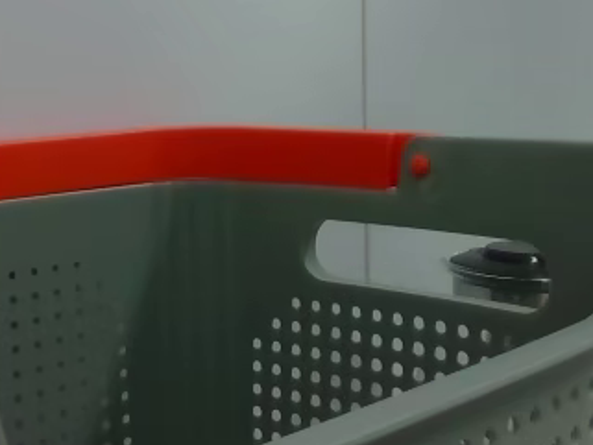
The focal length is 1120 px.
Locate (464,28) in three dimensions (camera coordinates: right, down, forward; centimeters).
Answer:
(10.5, -12.2, 70.7)

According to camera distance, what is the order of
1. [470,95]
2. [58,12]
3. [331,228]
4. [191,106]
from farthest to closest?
[470,95], [331,228], [191,106], [58,12]

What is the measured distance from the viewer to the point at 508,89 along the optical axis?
75.2 centimetres

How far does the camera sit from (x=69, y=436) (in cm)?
47.9

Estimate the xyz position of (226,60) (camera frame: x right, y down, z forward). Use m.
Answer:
(-0.035, -0.081, 0.557)

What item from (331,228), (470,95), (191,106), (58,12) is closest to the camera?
(58,12)

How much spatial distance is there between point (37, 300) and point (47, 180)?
0.05 metres

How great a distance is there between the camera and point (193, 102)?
54.4cm

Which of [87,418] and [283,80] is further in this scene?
[283,80]

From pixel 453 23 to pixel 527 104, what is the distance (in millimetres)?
102

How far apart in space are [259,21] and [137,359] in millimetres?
187

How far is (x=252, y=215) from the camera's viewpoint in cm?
49.3

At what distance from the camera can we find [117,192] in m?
0.49

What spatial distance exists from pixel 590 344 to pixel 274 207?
230 mm

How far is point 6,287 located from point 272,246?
0.11 m

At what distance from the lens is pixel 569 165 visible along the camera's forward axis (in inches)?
15.54

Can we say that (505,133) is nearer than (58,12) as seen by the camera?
No

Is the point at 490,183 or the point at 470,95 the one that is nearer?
the point at 490,183

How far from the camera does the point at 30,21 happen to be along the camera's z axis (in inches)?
18.46

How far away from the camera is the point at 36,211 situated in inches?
18.05

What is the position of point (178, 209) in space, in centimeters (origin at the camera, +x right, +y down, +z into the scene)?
(-5.3, -0.6, 50.1)

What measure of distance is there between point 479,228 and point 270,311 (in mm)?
110

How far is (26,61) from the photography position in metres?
0.47
